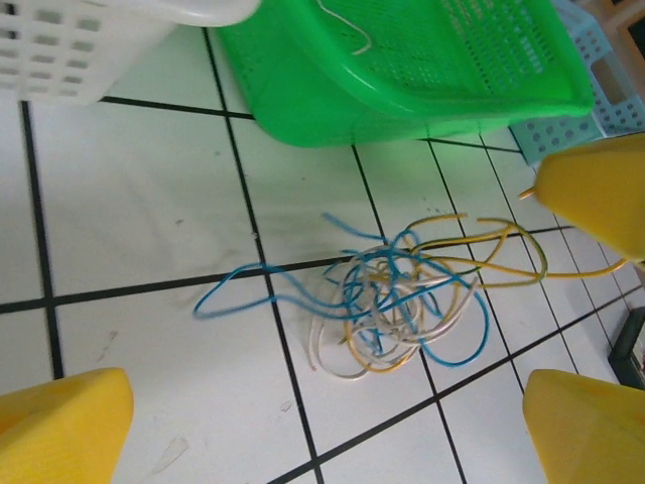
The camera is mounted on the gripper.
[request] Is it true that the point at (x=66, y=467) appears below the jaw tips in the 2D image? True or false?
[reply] true
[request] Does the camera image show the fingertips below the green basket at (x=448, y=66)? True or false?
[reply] true
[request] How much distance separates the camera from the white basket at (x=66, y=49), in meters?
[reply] 0.136 metres
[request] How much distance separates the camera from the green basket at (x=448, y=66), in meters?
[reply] 0.433 metres
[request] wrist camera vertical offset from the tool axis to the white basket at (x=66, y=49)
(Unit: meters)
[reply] up 0.072 metres
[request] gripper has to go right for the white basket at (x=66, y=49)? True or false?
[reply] false
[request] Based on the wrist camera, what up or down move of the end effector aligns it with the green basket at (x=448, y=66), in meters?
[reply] up 0.054 metres
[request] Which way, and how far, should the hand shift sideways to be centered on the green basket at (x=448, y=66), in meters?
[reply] right 0.137 metres
